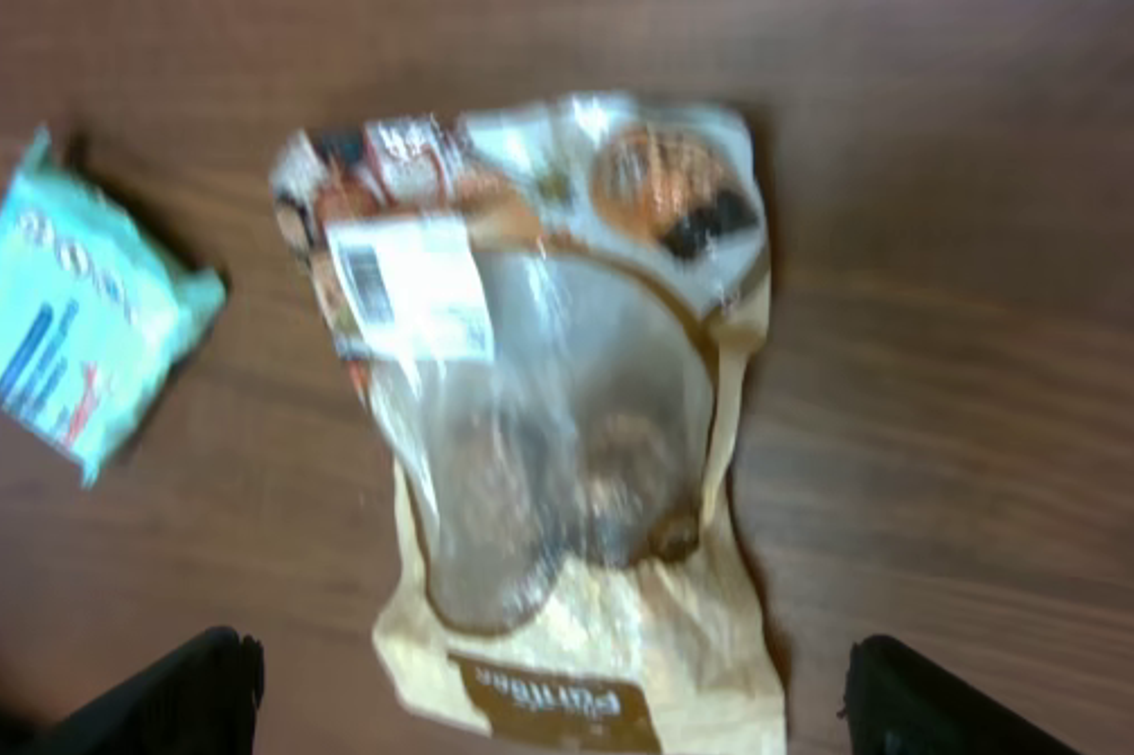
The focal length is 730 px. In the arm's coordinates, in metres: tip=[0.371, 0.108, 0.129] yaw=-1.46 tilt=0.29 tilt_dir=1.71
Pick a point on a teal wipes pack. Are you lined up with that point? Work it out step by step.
Teal wipes pack: pixel (91, 307)
Where the gripper would land: (695, 361)
Offset right in the picture ≈ -0.213 m
Offset up in the picture ≈ -0.007 m, after correcting for the viewing angle (in raw pixels, the point is above the landing spot)
Picture right, in the arm's axes = (cos(yaw), sin(yaw)) = (cos(-1.46), sin(-1.46)) = (0.111, -0.994)
Picture up, in the arm's axes = (-sin(yaw), cos(yaw)) = (0.994, 0.111)
Move = offset right · picture right + offset up · picture up = -0.213 · (0.111, -0.994) + (-0.007) · (0.994, 0.111) = (-0.031, 0.211) m
Goal = tip + move = (0.371, 0.108) + (-0.031, 0.211) = (0.340, 0.319) m
Length of the move = √((-0.031)² + 0.211²) = 0.213 m
Lined up (within 0.02 m)? 0.213 ≥ 0.02, so no
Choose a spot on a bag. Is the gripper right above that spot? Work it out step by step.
Bag: pixel (526, 240)
Where the gripper would land: (695, 361)
Offset right in the picture ≈ -0.043 m
Offset up in the picture ≈ 0.031 m
Picture right, in the arm's axes = (cos(yaw), sin(yaw)) = (cos(-1.46), sin(-1.46)) = (0.111, -0.994)
Picture up, in the arm's axes = (-sin(yaw), cos(yaw)) = (0.994, 0.111)
Move = offset right · picture right + offset up · picture up = -0.043 · (0.111, -0.994) + 0.031 · (0.994, 0.111) = (0.026, 0.046) m
Goal = tip + move = (0.371, 0.108) + (0.026, 0.046) = (0.397, 0.154) m
Length of the move = √(0.026² + 0.046²) = 0.053 m
Lined up (within 0.02 m)? 0.053 ≥ 0.02, so no
